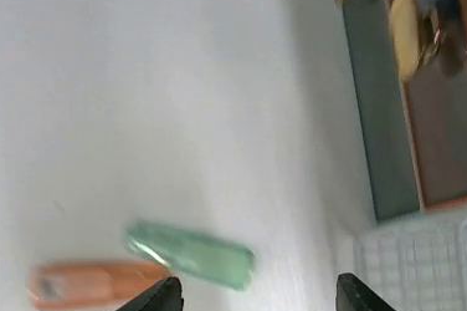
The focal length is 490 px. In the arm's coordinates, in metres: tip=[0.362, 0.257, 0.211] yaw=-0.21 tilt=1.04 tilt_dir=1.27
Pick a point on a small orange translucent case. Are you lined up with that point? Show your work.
Small orange translucent case: at (62, 287)
Spot straight below the gripper: (226, 296)
Gap right in the picture ≈ -0.102 m
Gap up in the picture ≈ 0.006 m
Picture right, in the arm's axes = (cos(yaw), sin(yaw)) = (cos(-0.21), sin(-0.21)) = (0.978, -0.208)
Picture up, in the arm's axes = (-sin(yaw), cos(yaw)) = (0.208, 0.978)
Move = gap right × picture right + gap up × picture up = -0.102 × (0.978, -0.208) + 0.006 × (0.208, 0.978) = (-0.099, 0.027) m
Target = tip + move = (0.362, 0.257) + (-0.099, 0.027) = (0.263, 0.284) m
Length of the move = √((-0.099)² + 0.027²) = 0.103 m
Lined up (within 0.02 m)? 0.103 ≥ 0.02, so no
